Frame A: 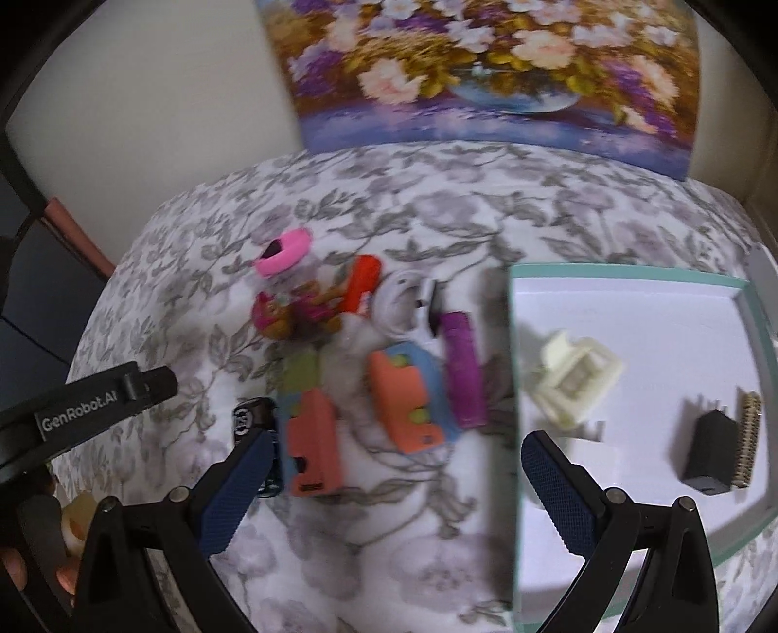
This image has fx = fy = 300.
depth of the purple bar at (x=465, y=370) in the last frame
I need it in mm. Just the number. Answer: 184
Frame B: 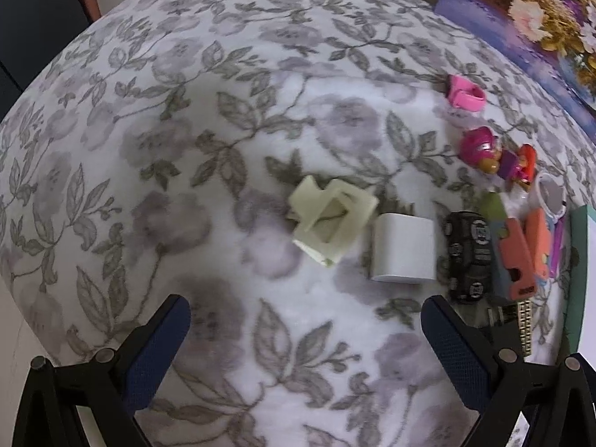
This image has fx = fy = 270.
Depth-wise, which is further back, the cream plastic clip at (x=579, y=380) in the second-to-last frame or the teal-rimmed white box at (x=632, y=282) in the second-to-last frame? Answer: teal-rimmed white box
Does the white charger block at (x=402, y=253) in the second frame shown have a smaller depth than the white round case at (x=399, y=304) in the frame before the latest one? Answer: Yes.
